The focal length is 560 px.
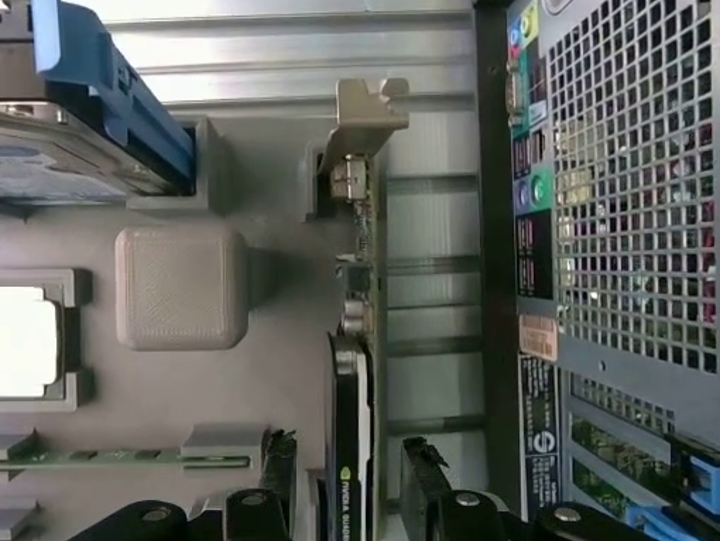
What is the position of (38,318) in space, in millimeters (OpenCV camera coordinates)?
(-143, 21, 238)

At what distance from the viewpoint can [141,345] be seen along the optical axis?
0.123 metres

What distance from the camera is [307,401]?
0.267m

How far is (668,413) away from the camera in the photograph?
0.519ft

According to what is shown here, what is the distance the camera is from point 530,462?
26.4 centimetres

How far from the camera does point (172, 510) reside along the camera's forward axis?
95 millimetres

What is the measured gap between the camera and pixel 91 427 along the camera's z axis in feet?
0.838

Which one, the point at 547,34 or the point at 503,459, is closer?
the point at 547,34

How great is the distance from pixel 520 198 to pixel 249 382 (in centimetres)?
15.2

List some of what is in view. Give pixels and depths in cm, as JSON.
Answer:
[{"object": "rounded square grey post", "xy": [181, 288], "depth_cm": 12.3}]

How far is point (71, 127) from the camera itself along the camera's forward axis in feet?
0.406

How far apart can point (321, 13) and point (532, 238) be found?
147mm

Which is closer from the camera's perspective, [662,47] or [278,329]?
[662,47]

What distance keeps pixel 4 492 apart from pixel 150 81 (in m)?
0.210

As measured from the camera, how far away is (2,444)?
0.770 feet

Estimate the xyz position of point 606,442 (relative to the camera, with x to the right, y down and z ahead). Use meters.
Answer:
(0.092, 0.065, 0.211)

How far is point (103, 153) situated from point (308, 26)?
0.155 m

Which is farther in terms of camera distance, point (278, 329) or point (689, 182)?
point (278, 329)
